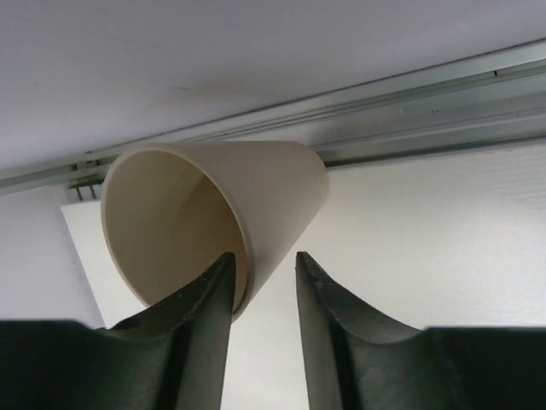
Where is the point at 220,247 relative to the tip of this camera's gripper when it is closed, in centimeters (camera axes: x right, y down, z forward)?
(-2.8, 0.4, 5.5)

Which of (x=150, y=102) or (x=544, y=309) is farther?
(x=544, y=309)

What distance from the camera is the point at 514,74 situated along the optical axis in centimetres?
19.7

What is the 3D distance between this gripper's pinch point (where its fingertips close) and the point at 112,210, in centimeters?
7.6

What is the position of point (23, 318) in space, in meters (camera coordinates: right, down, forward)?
(-0.286, 0.126, 0.379)

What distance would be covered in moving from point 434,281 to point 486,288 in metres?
0.030

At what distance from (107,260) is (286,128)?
0.278m

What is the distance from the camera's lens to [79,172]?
40.7cm

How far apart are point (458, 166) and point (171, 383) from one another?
19.6 centimetres

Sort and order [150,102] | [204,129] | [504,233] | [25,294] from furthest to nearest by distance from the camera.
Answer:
1. [25,294]
2. [204,129]
3. [504,233]
4. [150,102]

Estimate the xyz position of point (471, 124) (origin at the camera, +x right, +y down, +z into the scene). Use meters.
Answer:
(0.121, -0.051, 0.201)

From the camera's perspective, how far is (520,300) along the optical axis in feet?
0.663

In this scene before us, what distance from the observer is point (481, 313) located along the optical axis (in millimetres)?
216

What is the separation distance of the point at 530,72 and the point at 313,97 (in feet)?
0.439

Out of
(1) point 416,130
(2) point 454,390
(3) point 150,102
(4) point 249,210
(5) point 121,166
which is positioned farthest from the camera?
(1) point 416,130

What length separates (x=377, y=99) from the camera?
0.237m

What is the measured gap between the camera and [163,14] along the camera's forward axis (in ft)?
0.248

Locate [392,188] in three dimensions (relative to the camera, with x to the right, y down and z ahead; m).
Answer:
(0.078, -0.013, 0.218)

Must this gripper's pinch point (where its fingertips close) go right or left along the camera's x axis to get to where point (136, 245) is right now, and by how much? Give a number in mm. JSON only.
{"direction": "left", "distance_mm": 67}

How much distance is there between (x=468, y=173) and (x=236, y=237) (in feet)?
0.469

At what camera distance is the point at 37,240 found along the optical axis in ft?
1.301

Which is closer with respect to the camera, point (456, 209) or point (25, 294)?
point (456, 209)

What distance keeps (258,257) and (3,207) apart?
0.385 meters

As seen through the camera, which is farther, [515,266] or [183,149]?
[515,266]

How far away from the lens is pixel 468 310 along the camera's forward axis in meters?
0.219

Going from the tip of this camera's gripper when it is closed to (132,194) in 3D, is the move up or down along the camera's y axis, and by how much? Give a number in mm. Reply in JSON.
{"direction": "up", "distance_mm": 27}

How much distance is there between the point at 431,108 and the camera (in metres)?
0.222
